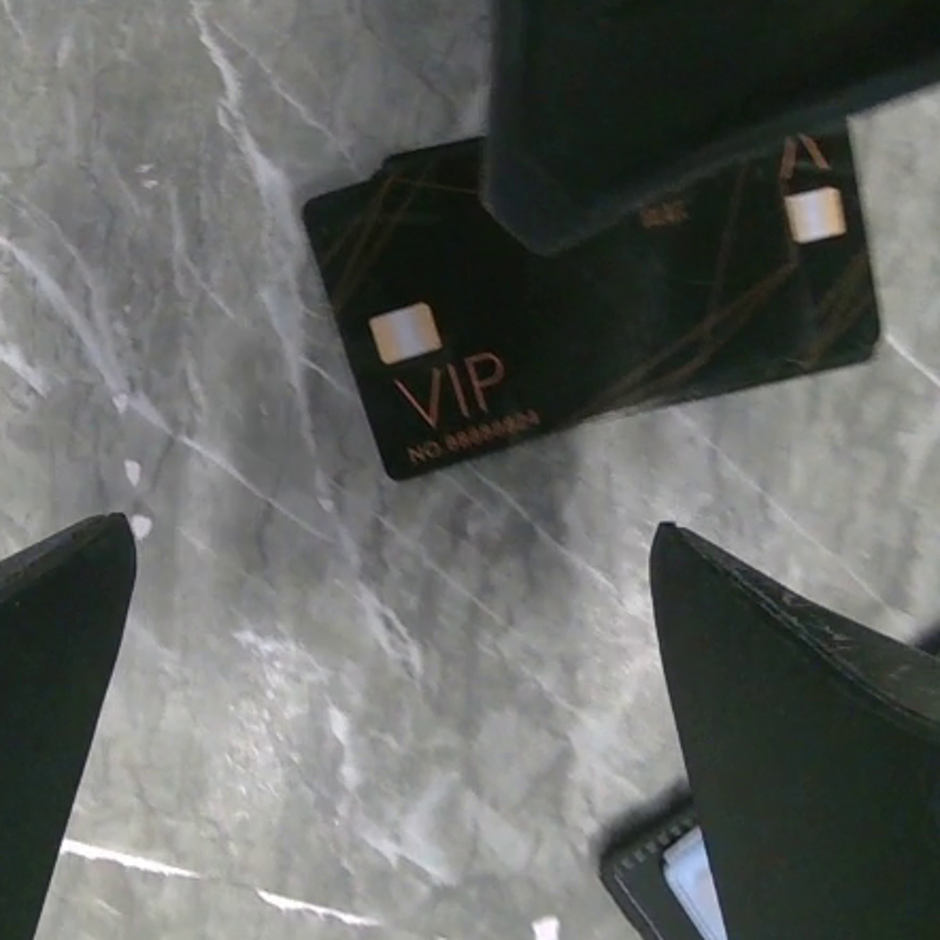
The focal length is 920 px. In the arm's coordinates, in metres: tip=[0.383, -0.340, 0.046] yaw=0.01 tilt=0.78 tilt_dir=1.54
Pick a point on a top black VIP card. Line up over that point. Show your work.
Top black VIP card: pixel (507, 343)
Spot straight below the gripper: (389, 508)
Gap right in the image ≈ 0.021 m
Gap up in the image ≈ 0.032 m
Image right, in the arm's axes = (cos(yaw), sin(yaw)) = (cos(0.01), sin(0.01)) = (1.000, 0.010)
Image up, in the arm's axes = (-sin(yaw), cos(yaw)) = (-0.010, 1.000)
Move = gap right × image right + gap up × image up = 0.021 × (1.000, 0.010) + 0.032 × (-0.010, 1.000) = (0.021, 0.032) m
Target = tip + move = (0.383, -0.340) + (0.021, 0.032) = (0.404, -0.308) m
Distance to move = √(0.021² + 0.032²) = 0.038 m
Lined up to begin with (within 0.02 m)? 0.038 ≥ 0.02, so no
